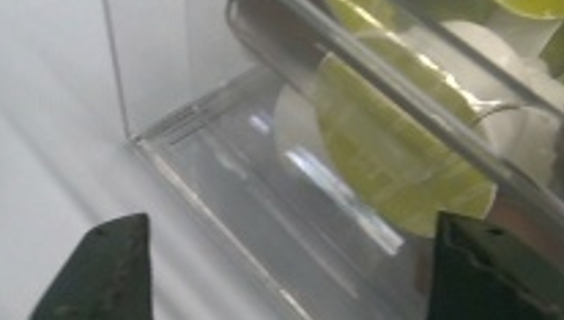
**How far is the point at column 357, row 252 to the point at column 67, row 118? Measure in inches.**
The distance is about 4.8 in.

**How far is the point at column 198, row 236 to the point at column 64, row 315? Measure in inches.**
The distance is about 5.4 in.

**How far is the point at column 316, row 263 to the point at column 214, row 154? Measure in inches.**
The distance is about 2.2 in.

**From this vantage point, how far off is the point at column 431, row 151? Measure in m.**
Estimated at 0.129 m.

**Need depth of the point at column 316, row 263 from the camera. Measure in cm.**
About 20.0 cm.

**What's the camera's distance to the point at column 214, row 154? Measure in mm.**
I'd estimate 223 mm.

